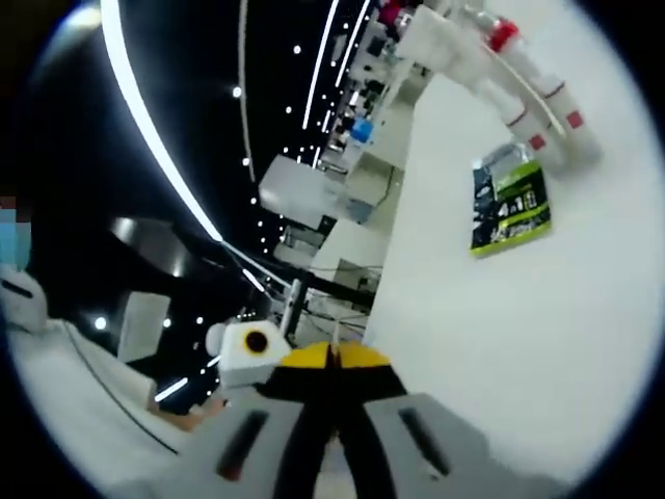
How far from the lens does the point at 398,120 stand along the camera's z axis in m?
2.14

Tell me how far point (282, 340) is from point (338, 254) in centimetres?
178.8

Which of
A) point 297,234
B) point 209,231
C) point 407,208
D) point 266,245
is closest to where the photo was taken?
point 407,208

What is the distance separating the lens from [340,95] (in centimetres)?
480.0

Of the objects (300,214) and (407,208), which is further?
(300,214)

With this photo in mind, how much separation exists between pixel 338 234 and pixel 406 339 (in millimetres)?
1753

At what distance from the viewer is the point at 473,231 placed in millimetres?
235

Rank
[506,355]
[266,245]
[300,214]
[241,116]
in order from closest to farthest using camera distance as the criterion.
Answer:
[506,355], [241,116], [300,214], [266,245]

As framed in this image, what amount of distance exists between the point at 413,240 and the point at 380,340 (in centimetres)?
20.5

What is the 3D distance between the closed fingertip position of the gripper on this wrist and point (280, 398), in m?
0.07

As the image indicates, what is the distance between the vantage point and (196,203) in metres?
2.44

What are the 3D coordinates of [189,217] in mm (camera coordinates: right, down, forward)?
(-2172, -434, 2740)

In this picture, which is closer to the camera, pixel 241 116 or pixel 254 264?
pixel 254 264

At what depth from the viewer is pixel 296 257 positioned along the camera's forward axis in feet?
18.14

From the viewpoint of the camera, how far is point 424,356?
0.780 ft

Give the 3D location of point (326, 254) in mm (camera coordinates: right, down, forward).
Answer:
(-71, 75, 2162)

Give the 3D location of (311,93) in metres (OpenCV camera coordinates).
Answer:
(-0.553, -3.737, 4.322)

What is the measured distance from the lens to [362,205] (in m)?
4.19

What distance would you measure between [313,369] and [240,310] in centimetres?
545.1

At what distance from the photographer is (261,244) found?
5.75m

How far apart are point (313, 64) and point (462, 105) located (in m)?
5.15

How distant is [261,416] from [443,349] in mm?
233

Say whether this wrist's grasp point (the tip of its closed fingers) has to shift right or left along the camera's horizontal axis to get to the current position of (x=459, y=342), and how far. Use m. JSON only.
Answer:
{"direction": "right", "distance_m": 0.125}

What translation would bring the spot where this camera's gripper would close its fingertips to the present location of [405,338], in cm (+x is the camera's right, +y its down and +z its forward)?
(9.8, 8.5, 17.2)

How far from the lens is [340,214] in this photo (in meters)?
4.50

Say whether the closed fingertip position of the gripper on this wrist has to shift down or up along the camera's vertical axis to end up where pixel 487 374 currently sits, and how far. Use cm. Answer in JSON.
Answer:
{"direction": "down", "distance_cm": 6.0}

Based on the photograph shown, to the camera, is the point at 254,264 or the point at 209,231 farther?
the point at 209,231
